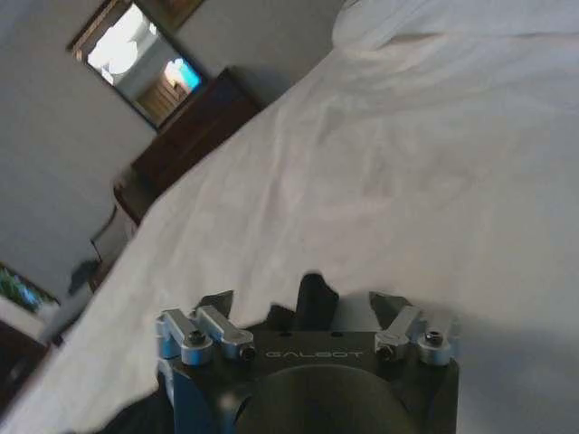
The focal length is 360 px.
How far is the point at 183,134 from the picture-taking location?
2.84 metres

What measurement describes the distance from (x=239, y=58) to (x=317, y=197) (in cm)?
301.0

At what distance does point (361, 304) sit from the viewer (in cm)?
26.1

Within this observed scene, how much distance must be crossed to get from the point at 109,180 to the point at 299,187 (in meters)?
3.44

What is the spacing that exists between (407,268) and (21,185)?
413.8 cm

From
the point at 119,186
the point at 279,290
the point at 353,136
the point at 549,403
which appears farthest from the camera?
the point at 119,186

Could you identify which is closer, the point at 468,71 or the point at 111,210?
the point at 468,71

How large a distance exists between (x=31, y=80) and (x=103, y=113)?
621 millimetres

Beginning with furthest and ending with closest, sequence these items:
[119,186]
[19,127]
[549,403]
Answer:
[19,127], [119,186], [549,403]

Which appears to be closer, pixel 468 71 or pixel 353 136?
pixel 468 71

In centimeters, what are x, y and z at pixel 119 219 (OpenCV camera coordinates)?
(-166.4, -0.1, 353.9)

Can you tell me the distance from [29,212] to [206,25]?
252.4 cm

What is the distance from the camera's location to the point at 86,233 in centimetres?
365.0

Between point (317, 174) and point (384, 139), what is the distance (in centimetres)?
9.5

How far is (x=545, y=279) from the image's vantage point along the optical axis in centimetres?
17.8

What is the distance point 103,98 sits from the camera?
3.12 m

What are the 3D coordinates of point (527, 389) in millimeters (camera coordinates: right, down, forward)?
(106, 75, 155)

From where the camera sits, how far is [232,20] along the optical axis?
293.7cm

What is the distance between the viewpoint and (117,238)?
11.850 ft

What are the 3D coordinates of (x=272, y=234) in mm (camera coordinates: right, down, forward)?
(-16, 19, 445)

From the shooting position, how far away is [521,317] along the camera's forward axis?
0.17 meters

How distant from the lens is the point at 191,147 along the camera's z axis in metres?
2.89

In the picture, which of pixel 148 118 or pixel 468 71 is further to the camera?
pixel 148 118
